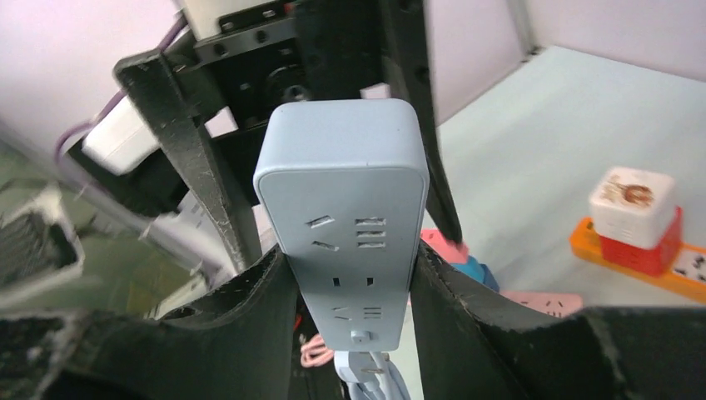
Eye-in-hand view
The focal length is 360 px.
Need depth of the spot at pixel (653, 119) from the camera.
56.0 cm
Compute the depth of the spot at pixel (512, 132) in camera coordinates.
71.3 cm
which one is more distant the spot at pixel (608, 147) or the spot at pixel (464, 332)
the spot at pixel (608, 147)
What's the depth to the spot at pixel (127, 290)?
95.6 cm
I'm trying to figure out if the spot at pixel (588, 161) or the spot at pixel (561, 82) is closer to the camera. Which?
the spot at pixel (588, 161)
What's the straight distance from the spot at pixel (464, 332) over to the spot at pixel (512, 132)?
72.5 cm
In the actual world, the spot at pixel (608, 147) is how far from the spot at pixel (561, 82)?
22.2 cm
